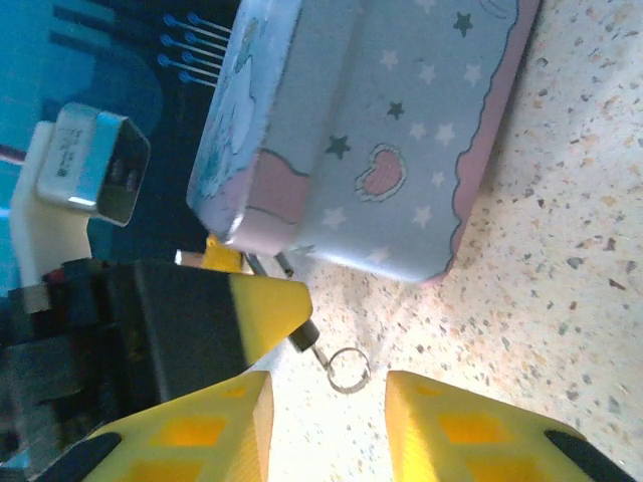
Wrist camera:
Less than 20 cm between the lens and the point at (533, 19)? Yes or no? Yes
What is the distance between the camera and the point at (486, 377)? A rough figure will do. 13 cm
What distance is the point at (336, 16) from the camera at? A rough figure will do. 10 cm
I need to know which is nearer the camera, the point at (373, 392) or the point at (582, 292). The point at (582, 292)
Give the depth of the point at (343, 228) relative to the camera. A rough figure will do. 11 cm
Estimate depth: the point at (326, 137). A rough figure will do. 10 cm
